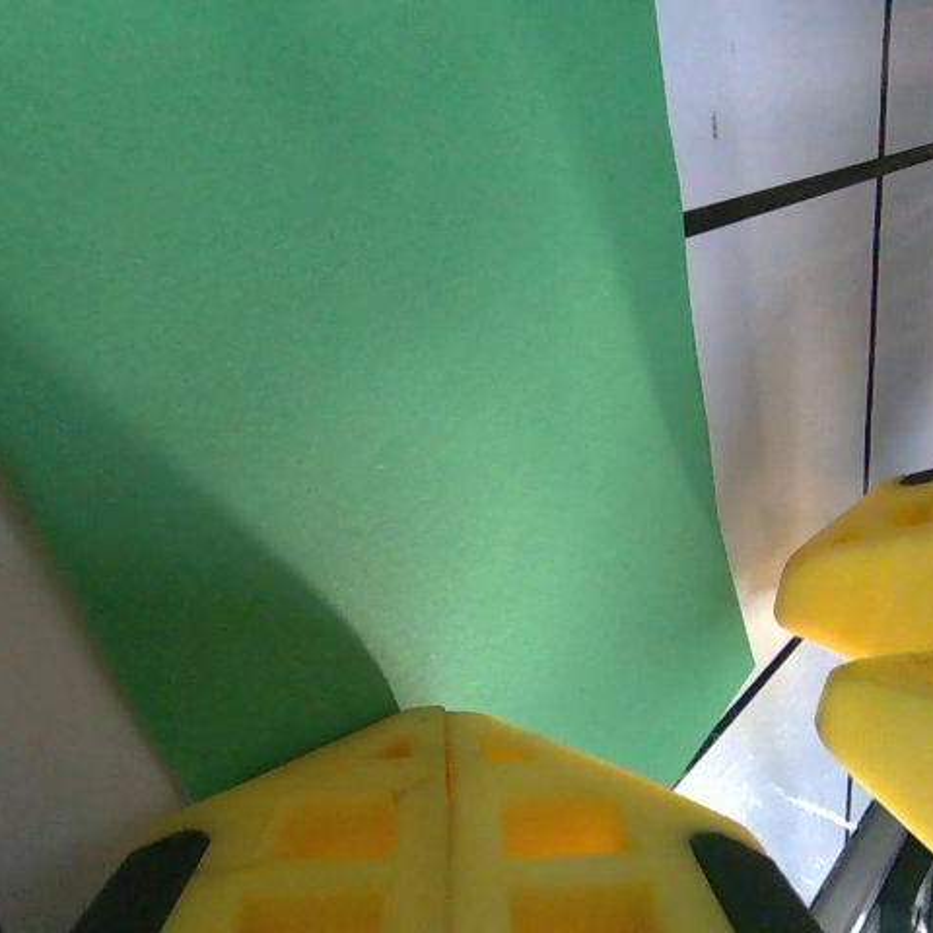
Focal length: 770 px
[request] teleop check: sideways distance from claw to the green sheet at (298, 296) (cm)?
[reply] 1.3cm to the left
